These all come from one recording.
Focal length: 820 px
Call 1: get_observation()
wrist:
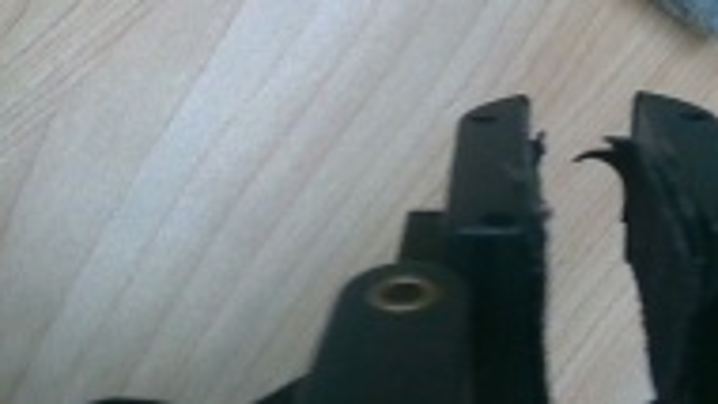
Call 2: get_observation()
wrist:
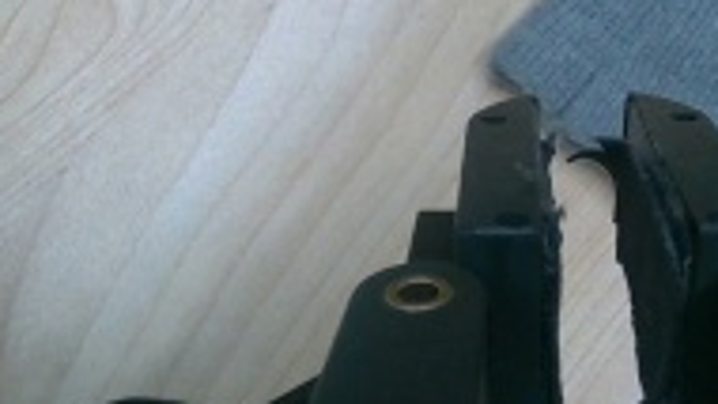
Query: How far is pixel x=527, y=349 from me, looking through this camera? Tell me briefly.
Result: That's 3.3 inches.
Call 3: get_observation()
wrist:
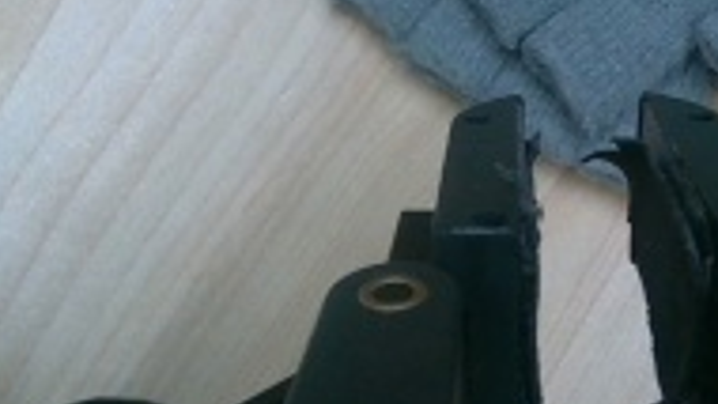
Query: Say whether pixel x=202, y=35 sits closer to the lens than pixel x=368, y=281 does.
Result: no
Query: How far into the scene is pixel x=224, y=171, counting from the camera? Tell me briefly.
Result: Around 7.3 inches.
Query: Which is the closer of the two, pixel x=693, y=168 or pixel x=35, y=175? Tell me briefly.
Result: Pixel x=693, y=168 is nearer.
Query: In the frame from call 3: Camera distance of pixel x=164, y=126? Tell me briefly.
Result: It's 7.4 inches away.
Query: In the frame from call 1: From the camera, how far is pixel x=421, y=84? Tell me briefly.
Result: It's about 7.1 inches away.
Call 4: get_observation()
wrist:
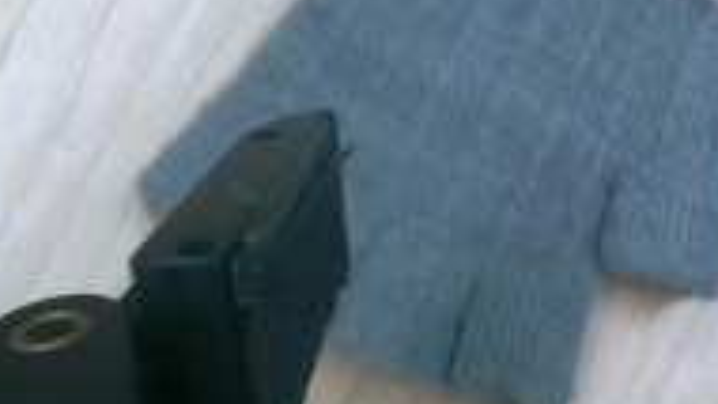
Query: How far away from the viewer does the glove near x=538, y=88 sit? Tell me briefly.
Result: Close to 7.3 inches.
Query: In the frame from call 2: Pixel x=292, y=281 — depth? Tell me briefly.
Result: Its depth is about 7.5 inches.
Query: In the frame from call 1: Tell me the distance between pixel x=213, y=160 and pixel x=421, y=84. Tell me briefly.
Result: 1.8 inches or so.
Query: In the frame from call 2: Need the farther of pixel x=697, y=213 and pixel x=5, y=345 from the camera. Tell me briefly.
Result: Pixel x=5, y=345, it's more distant.
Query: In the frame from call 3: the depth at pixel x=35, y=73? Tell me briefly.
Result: Approximately 7.5 inches.
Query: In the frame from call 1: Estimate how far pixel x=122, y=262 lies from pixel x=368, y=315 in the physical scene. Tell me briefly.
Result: Close to 4.6 inches.
